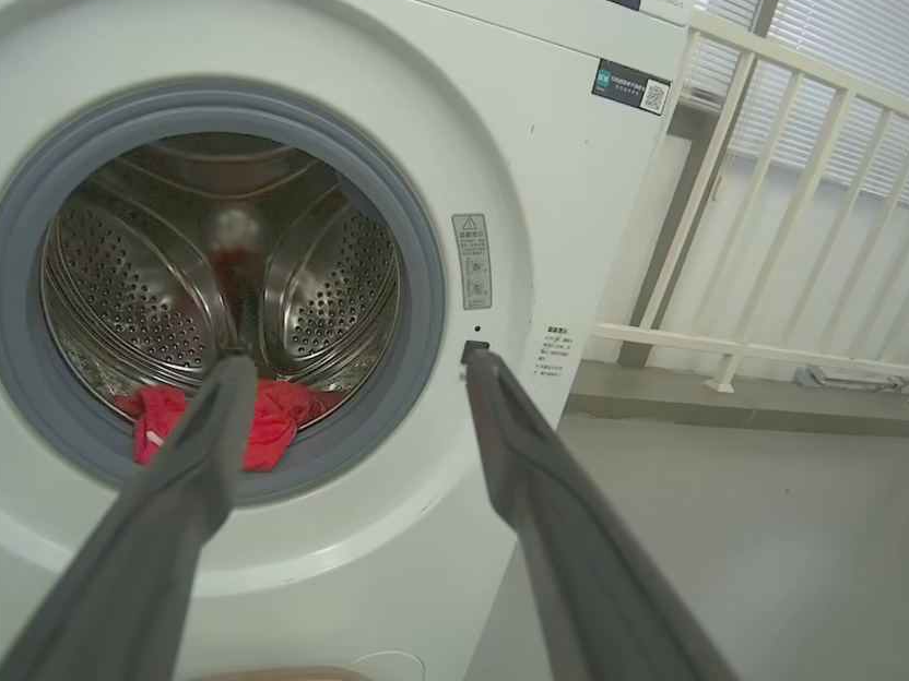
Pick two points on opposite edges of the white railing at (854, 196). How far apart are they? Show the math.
Actual size ≈ 90.6 cm
Opposite edges: (784, 362), (897, 96)
Size in pixels = sqrt((897 - 784)^2 + (362 - 96)^2) = 289 px
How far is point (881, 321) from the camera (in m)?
1.903
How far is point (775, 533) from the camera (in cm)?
112.9
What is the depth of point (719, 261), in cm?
165.7
